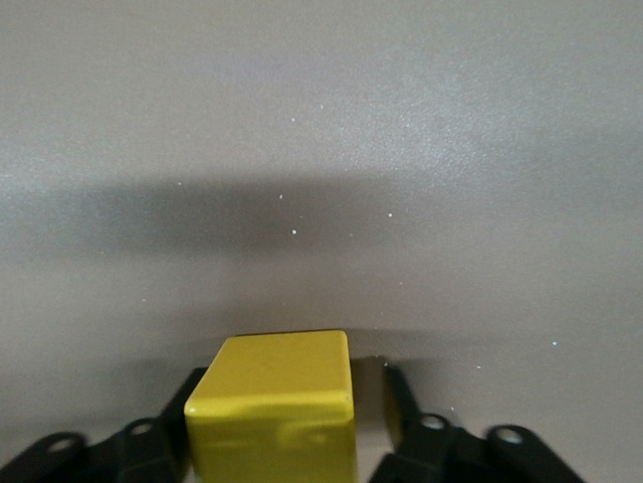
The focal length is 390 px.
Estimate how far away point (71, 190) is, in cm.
15.2
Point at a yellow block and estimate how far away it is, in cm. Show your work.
Position in the image: (271, 417)
Opposite edges: (185, 414), (352, 406)
Apparent size = sqrt((352 - 185)**2 + (414 - 406)**2) = 167 px
Real size ~ 5.1 cm
Depth = focal length * real size / apparent size = 390 * 5.1 / 167 = 11.9 cm
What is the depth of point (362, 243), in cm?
15.3
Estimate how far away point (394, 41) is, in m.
0.141
